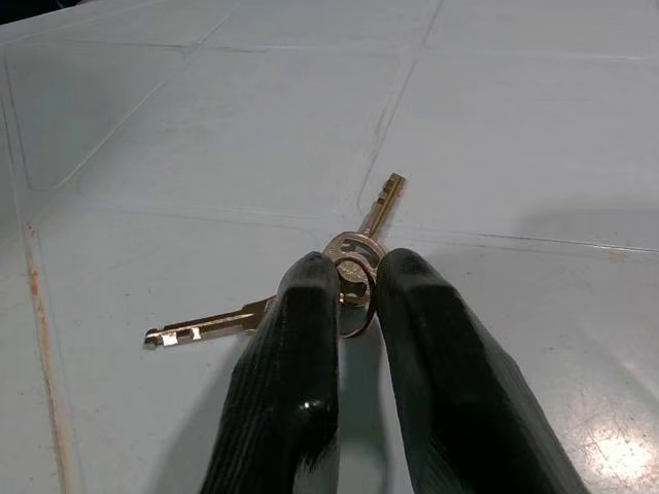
the spot at pixel x=335, y=231 distance to camera (m)	0.136
the spot at pixel x=240, y=397 depth (from camera) (m)	0.062
closer to camera (the spot at pixel x=345, y=145 vs the spot at pixel x=106, y=446)	spot at pixel x=106, y=446
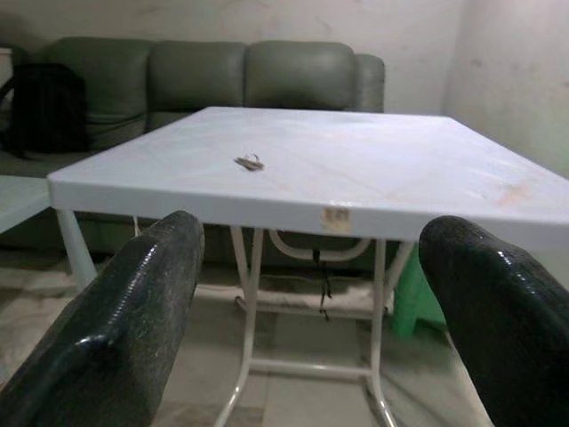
the spot at pixel x=182, y=277 distance to camera (m)	0.083
the spot at pixel x=140, y=316 depth (from camera) (m)	0.061
closer to camera (the spot at pixel x=238, y=237 vs the spot at pixel x=206, y=403)	spot at pixel x=238, y=237
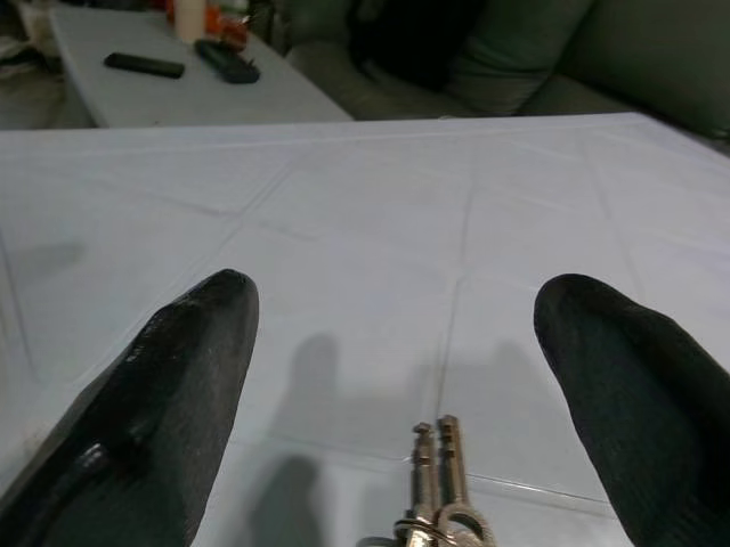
the spot at pixel x=139, y=352 distance to camera (m)	0.066
the spot at pixel x=407, y=318 depth (from camera) (m)	0.208
closer to camera (the spot at pixel x=323, y=367 vs the spot at pixel x=647, y=454)	spot at pixel x=647, y=454
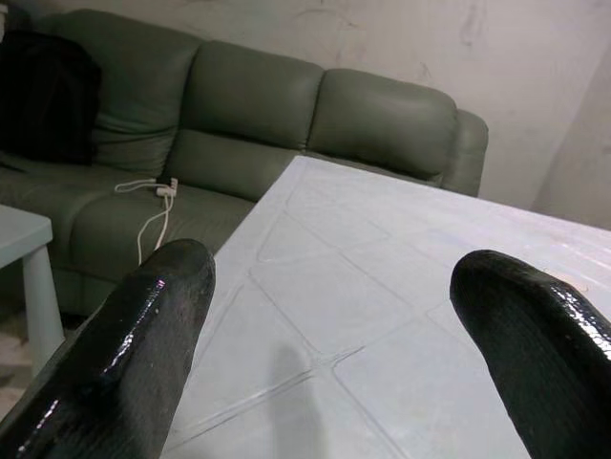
the spot at pixel x=162, y=355 distance to camera (m)	0.068
the spot at pixel x=227, y=315 depth (from camera) (m)	0.250
closer to camera (the spot at pixel x=303, y=398 vs the spot at pixel x=554, y=349)	spot at pixel x=554, y=349
